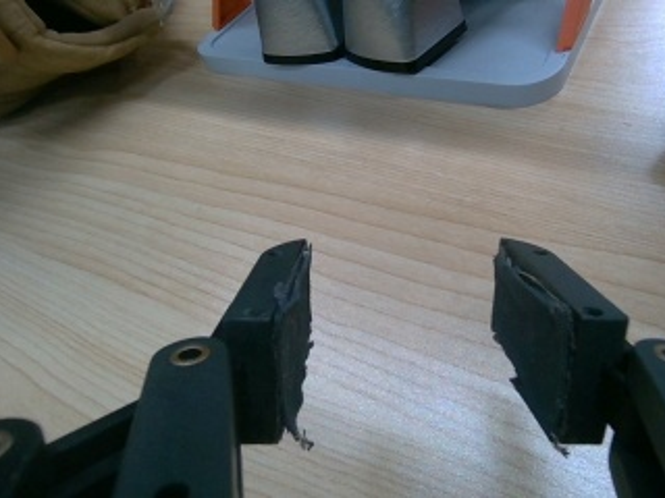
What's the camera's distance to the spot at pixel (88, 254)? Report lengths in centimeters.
22.7 centimeters
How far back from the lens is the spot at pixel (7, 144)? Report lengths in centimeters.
32.6 centimeters
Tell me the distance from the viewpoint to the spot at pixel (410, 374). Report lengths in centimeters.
14.5 centimeters
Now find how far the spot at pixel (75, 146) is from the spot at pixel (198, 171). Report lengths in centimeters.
10.8 centimeters
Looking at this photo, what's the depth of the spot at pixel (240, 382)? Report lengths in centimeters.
7.3 centimeters
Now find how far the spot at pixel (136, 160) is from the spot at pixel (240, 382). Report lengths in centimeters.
23.0 centimeters
